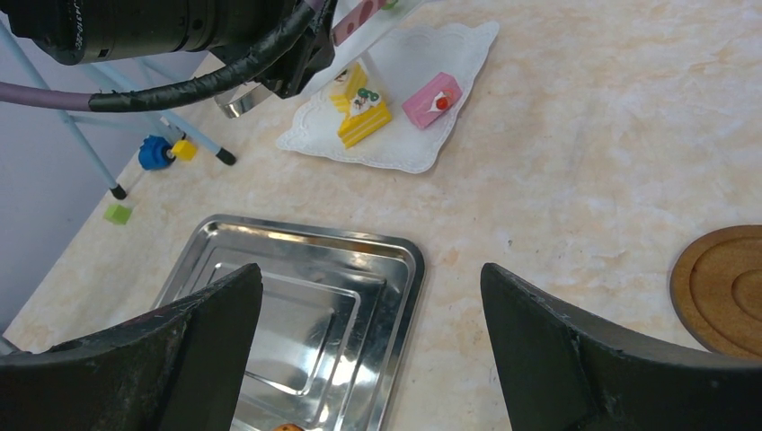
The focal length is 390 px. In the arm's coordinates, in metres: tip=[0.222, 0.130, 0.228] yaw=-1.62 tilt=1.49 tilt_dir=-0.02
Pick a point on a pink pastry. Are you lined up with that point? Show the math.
Pink pastry: pixel (440, 93)
Spot straight below the gripper: (477, 386)
Gap right in the image ≈ 0.012 m (as if seen from straight overhead; perspective puts the point's pixel left of the landing spot)
Gap up in the image ≈ 0.308 m
Image right, in the arm's axes = (cos(yaw), sin(yaw)) = (cos(-1.62), sin(-1.62)) = (-0.049, -0.999)
Image up, in the arm's axes = (-sin(yaw), cos(yaw)) = (0.999, -0.049)
Move = gap right * image right + gap up * image up = 0.012 * (-0.049, -0.999) + 0.308 * (0.999, -0.049) = (0.307, -0.027) m
New position = tip + move = (0.222, 0.130) + (0.307, -0.027) = (0.529, 0.103) m
Distance to move = sqrt(0.307^2 + (-0.027)^2) = 0.308 m
Lined up (within 0.02 m)? 0.308 >= 0.02, so no
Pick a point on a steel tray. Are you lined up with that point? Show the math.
Steel tray: pixel (342, 277)
Spot straight below the gripper: (477, 386)
Gap right in the image ≈ -0.126 m
Gap up in the image ≈ 0.119 m
Image right, in the arm's axes = (cos(yaw), sin(yaw)) = (cos(-1.62), sin(-1.62)) = (-0.049, -0.999)
Image up, in the arm's axes = (-sin(yaw), cos(yaw)) = (0.999, -0.049)
Move = gap right * image right + gap up * image up = -0.126 * (-0.049, -0.999) + 0.119 * (0.999, -0.049) = (0.125, 0.120) m
New position = tip + move = (0.222, 0.130) + (0.125, 0.120) = (0.347, 0.250) m
Distance to move = sqrt(0.125^2 + 0.120^2) = 0.173 m
Lined up (within 0.02 m)? 0.173 >= 0.02, so no
